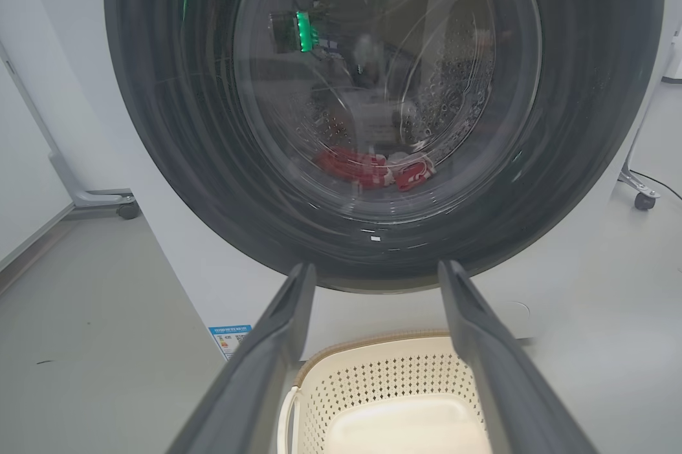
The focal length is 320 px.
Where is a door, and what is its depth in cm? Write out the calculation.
Location: (171, 151)
Opposite edges: (142, 140), (618, 140)
Size in pixels = 618 − 142 = 476 px
Actual size ≈ 41.9 cm
Depth = focal length × actual size / size in pixels = 320 × 41.9 / 476 = 28.2 cm
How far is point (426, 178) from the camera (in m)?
0.381
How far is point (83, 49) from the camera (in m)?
0.229
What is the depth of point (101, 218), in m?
0.875
